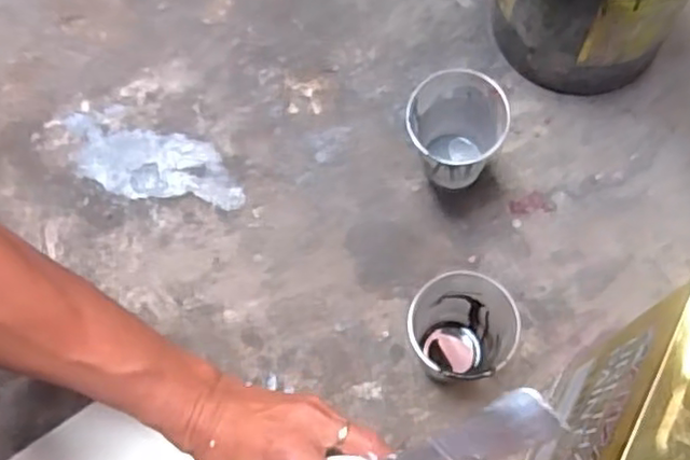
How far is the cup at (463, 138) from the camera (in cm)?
55.7
